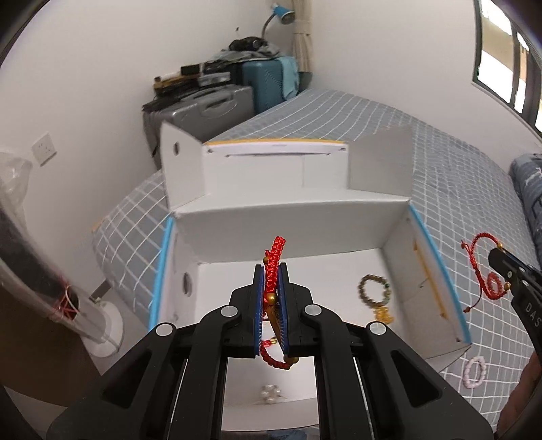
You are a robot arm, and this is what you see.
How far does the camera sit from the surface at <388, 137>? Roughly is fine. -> It's 30 cm away.
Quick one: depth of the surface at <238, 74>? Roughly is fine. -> 79 cm from the camera.
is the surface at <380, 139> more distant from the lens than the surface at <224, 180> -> No.
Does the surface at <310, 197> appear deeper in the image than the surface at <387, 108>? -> No.
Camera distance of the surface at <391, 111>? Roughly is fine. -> Around 86 cm.
